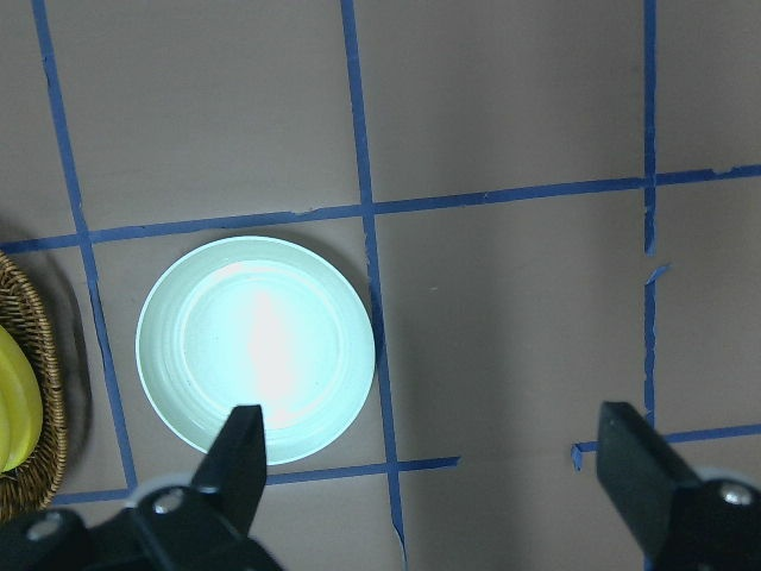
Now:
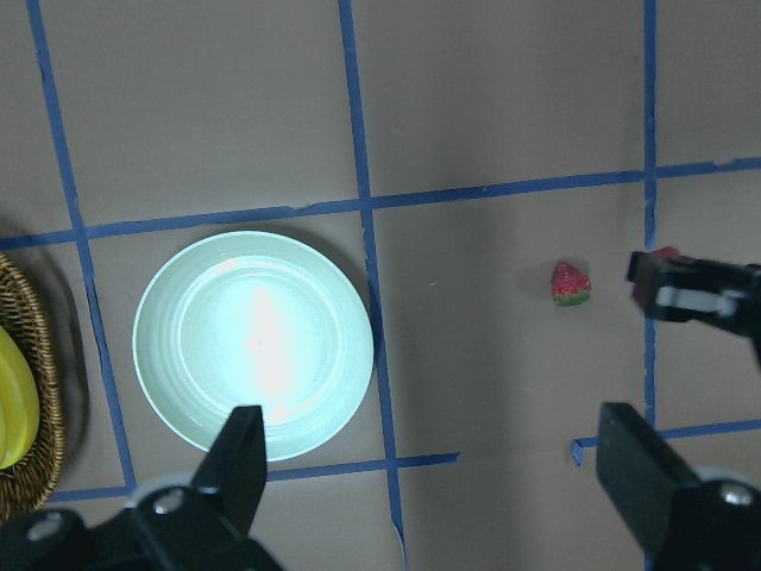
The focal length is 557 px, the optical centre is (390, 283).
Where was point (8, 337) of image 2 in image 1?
[12, 340]
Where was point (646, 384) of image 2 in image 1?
[645, 389]
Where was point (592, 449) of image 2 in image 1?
[592, 453]
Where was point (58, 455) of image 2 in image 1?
[61, 457]
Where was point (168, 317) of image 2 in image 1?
[171, 320]
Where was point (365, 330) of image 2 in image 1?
[367, 334]
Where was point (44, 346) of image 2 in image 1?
[48, 349]
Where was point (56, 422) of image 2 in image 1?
[59, 425]
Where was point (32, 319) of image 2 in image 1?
[36, 322]
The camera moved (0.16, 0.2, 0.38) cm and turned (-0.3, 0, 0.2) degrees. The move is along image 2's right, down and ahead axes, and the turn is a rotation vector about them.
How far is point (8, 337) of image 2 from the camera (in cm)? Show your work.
Same point in image 1: (12, 340)
Lens distortion: small
Without the rotation = (12, 340) rotated by (0.3, 0, -0.2) degrees = (12, 338)
Shift in x = 12 - 8 = 4 px, too small to triangulate
Depth by eye ≈ 45.2 cm
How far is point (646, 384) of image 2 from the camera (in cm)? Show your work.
Same point in image 1: (645, 389)
Lens distortion: small
Without the rotation = (645, 389) rotated by (0.3, 0, -0.2) degrees = (645, 385)
Shift in x = 645 - 646 = -1 px, too small to triangulate
Depth by eye ≈ 49.8 cm
